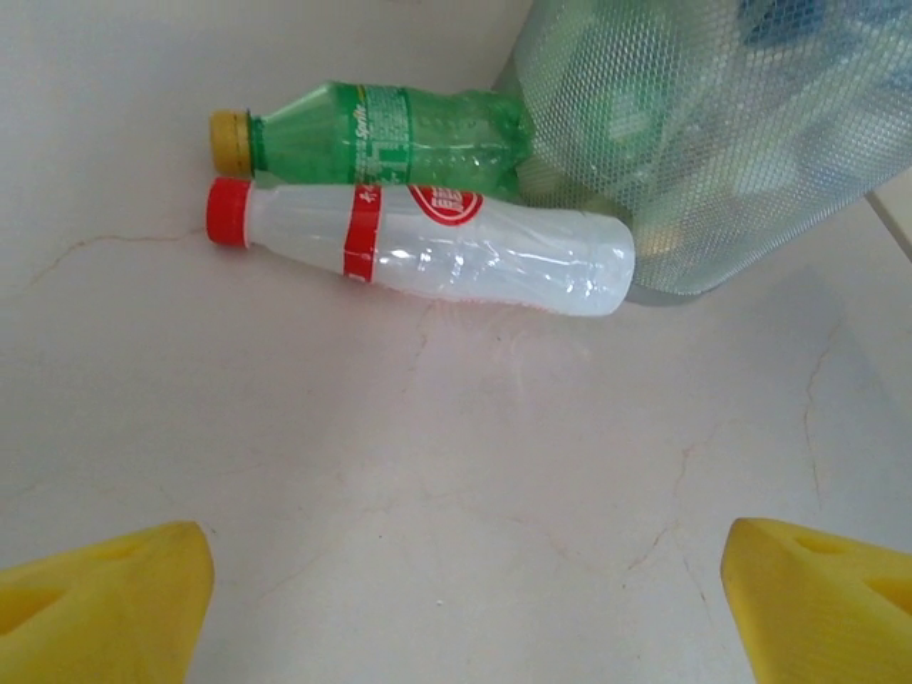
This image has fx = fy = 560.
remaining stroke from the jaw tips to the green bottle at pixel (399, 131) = 21.6 cm
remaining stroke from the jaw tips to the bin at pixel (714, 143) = 20.3 cm
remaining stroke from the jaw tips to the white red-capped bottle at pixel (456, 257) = 18.1 cm
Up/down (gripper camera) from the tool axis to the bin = up
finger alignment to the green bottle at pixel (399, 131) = left by 3.1 cm, then up by 4.6 cm
